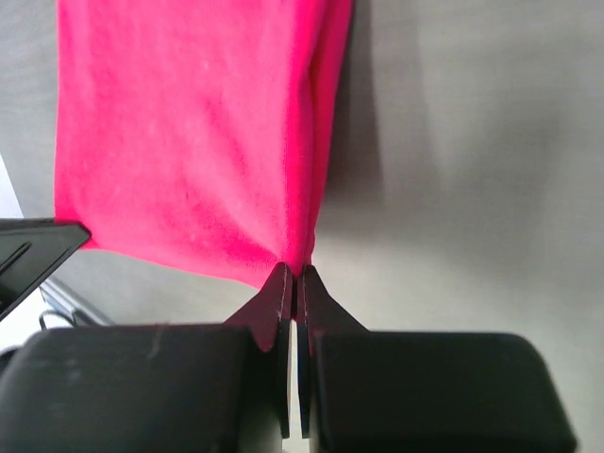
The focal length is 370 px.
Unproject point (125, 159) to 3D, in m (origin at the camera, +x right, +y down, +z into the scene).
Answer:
(-0.117, -0.044, 0.241)

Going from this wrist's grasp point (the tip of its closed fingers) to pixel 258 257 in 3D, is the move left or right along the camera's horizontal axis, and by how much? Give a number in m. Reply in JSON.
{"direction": "left", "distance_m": 0.020}

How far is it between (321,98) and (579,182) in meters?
0.094

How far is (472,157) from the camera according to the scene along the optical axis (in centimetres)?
13.2

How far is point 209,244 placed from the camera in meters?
0.205

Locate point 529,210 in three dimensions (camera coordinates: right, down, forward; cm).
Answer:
(7.8, -0.5, 12.5)

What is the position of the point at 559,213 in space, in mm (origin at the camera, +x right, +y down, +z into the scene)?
(84, -4, 120)

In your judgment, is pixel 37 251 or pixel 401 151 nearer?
pixel 401 151

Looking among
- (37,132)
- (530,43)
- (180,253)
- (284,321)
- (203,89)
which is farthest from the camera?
(37,132)

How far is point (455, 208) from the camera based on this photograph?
0.142 metres

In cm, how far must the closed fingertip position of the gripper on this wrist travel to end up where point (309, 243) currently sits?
1.2

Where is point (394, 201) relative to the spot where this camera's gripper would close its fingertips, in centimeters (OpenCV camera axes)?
(4.2, -2.8, 0.9)

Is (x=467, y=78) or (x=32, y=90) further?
(x=32, y=90)

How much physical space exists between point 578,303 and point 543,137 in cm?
5.8

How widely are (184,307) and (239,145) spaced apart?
197mm

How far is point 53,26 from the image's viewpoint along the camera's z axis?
1.042ft

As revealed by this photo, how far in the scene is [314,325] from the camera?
83 millimetres

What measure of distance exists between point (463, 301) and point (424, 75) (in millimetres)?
91

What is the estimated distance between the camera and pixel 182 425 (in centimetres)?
2.9

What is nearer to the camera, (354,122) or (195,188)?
(354,122)

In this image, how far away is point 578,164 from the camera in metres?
0.113

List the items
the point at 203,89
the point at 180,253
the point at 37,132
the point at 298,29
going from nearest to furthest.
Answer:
the point at 298,29 < the point at 203,89 < the point at 180,253 < the point at 37,132

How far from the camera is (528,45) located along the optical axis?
111mm

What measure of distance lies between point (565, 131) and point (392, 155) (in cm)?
5.9

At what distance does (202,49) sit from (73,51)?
13.6 centimetres

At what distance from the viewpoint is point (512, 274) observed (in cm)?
13.6

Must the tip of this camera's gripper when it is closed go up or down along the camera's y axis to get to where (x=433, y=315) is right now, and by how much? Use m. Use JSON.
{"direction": "down", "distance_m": 0.022}
